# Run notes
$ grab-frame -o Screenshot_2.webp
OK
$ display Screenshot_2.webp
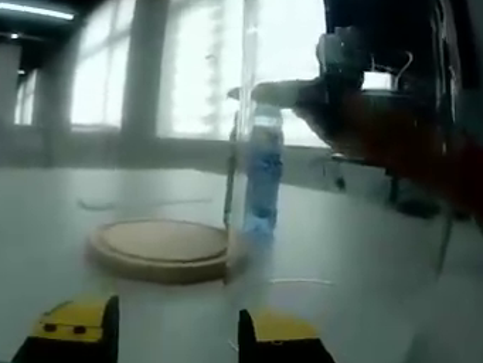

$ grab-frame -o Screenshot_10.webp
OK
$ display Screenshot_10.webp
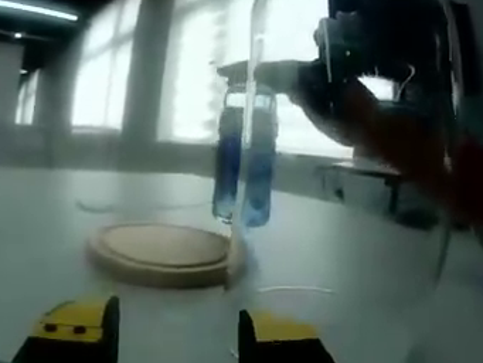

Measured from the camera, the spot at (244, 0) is one hundred eighty-three centimetres away.
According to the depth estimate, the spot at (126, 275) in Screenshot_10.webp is twenty-five centimetres from the camera.
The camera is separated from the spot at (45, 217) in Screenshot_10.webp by thirty-nine centimetres.
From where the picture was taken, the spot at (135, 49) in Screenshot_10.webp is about two hundred seventy-two centimetres away.
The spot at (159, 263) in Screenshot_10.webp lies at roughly twenty-six centimetres from the camera.
